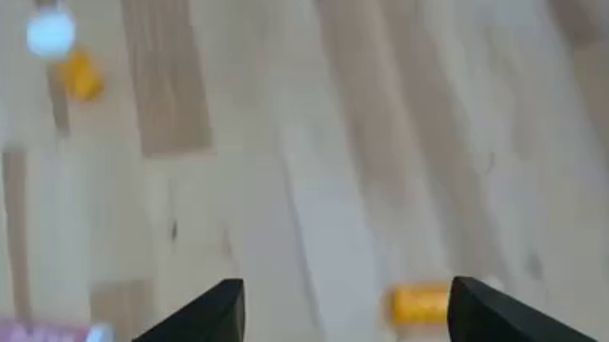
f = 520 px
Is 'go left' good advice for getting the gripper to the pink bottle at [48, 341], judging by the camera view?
yes
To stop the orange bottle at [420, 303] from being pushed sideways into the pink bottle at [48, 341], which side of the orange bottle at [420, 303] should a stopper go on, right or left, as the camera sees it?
left
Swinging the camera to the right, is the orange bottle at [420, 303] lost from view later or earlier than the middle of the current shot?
later
